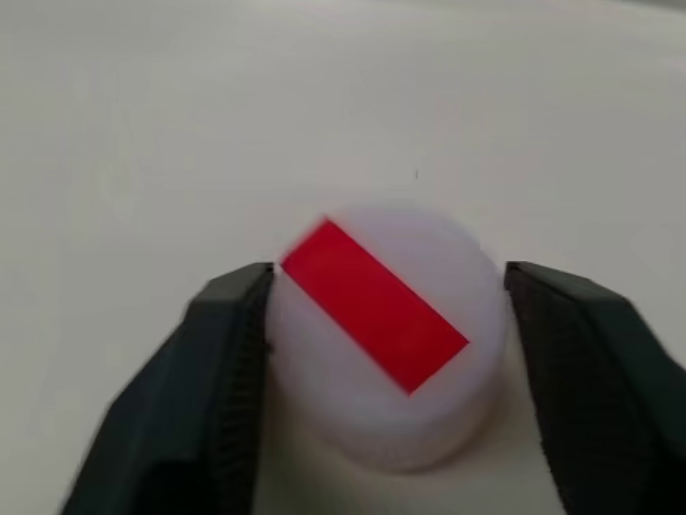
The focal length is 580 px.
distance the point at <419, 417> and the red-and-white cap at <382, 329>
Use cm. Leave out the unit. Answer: 1.4
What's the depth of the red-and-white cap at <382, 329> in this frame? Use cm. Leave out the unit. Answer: 8.6
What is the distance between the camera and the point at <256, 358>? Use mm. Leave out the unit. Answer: 82
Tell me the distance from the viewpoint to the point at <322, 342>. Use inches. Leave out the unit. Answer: 3.4
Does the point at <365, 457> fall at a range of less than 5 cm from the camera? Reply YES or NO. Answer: NO.
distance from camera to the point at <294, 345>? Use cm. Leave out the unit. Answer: 8.8
